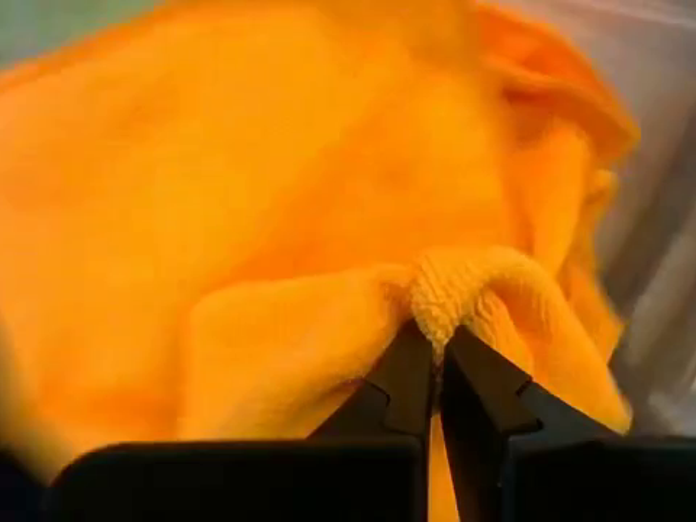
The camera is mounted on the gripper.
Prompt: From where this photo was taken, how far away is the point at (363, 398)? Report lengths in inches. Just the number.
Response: 2.7

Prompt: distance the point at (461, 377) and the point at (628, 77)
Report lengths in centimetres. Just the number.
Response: 26.0

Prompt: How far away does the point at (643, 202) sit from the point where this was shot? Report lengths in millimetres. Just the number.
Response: 272

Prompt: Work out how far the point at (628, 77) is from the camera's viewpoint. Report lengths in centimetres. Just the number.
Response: 25.5

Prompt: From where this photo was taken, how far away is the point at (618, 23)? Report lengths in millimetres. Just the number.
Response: 248

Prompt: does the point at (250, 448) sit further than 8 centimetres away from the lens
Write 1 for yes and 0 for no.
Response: 0

